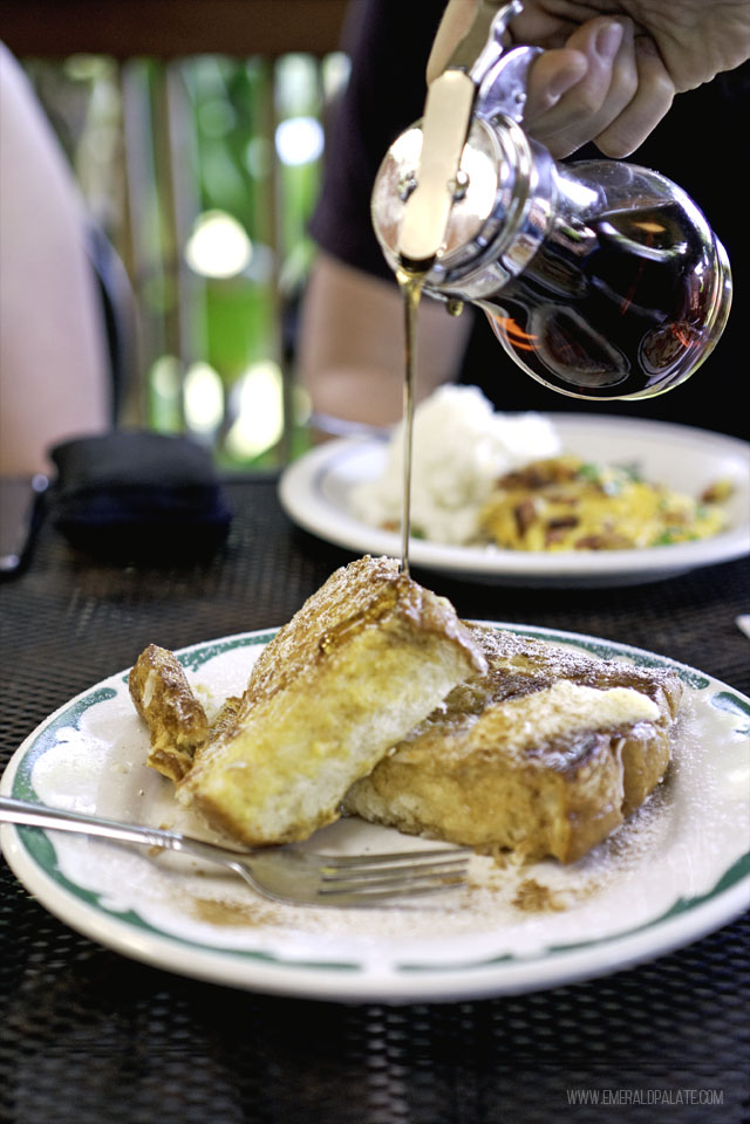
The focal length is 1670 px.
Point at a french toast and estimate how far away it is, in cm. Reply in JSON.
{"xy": [326, 704], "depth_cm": 52.9}
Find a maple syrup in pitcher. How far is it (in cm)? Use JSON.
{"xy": [545, 239], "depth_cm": 55.4}
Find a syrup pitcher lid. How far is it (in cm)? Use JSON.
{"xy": [468, 191], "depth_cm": 52.3}
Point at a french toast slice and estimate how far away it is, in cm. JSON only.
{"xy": [530, 753], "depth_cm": 53.1}
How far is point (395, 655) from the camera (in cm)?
53.4
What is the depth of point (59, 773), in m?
0.560
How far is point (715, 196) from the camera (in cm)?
123.8
